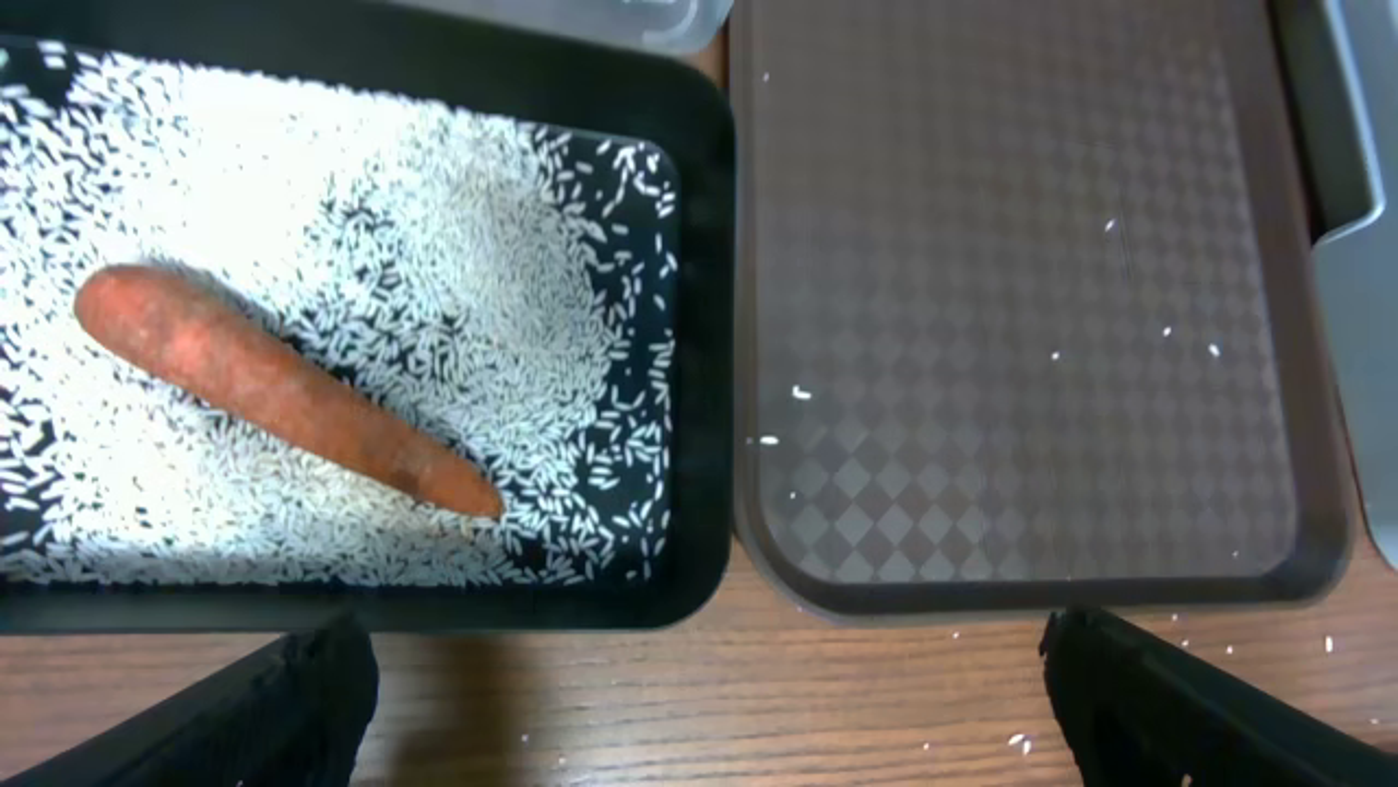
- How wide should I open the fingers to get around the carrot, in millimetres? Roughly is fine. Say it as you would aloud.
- twenty-three millimetres
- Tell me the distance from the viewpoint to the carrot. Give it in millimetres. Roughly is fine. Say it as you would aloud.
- two hundred two millimetres
